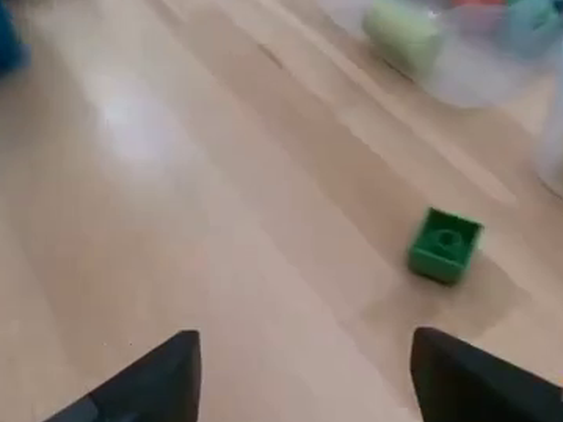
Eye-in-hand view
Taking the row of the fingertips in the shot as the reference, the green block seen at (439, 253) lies above it.
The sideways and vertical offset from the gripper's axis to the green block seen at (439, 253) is 0.091 meters to the right and 0.031 meters down.
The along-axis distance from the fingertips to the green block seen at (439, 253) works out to 0.173 meters.
